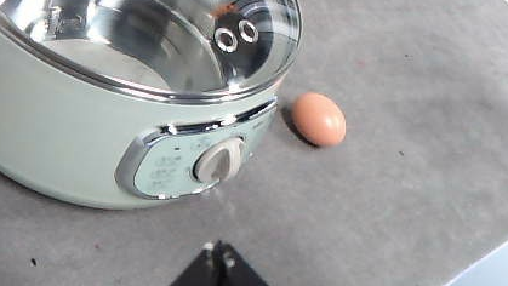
A time-of-flight sensor at the camera times light round trips. Which gives the longer round trip: the egg at 319,118 or the knob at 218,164?
The egg
If I'm looking into the lens and want the egg at 319,118 moved next to the knob, do I move it to my left or right?
Right
Suppose the egg at 319,118 and the knob were aligned directly in front of the lens, one behind the other. Which would hide the other, the egg at 319,118 or the knob?
The knob
To put the knob on the opposite side of the egg at 319,118 in the camera's view, should it be moved left or right?
Right
